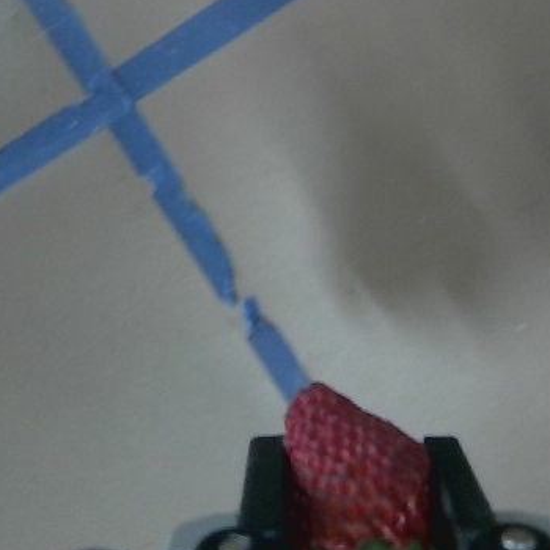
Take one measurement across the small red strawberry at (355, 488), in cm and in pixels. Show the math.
Actual size ≈ 2.4 cm
Opposite edges: (294, 488), (428, 488)
Apparent size = 428 - 294 = 134 px
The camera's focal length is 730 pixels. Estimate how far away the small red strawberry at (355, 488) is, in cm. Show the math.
Depth = focal length × actual size / apparent size = 730 × 2.4 / 134 = 13.1 cm
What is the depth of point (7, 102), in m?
0.193
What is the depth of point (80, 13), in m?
0.183
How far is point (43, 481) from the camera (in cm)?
22.5
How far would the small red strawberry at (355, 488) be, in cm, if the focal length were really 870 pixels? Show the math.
Depth = focal length × actual size / apparent size = 870 × 2.4 / 134 = 15.6 cm
